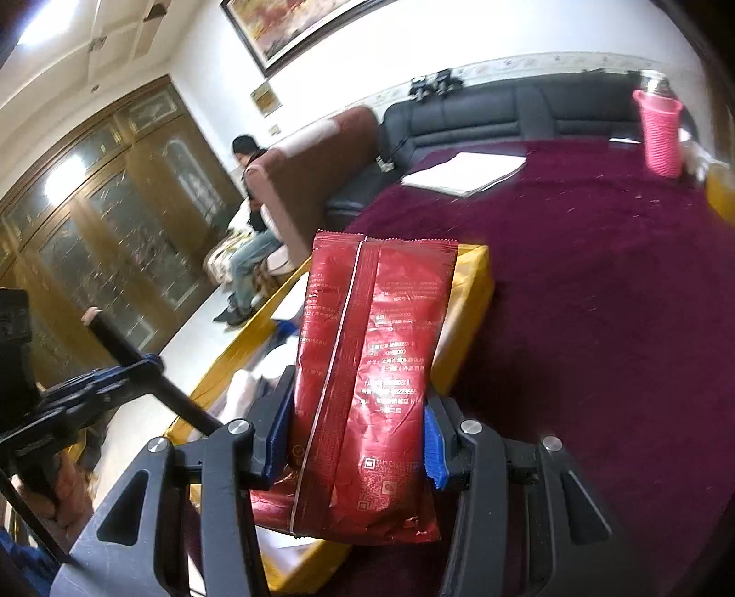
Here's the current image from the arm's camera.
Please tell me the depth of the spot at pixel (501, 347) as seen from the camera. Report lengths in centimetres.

19.5 cm

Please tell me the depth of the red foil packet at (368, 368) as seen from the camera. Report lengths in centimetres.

9.6 cm

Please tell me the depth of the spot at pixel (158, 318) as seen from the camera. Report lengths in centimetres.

231.6 cm

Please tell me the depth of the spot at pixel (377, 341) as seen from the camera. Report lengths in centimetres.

9.9 cm

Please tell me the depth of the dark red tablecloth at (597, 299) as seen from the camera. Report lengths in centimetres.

17.3 cm

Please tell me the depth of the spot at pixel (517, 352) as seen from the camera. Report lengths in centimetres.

18.6 cm

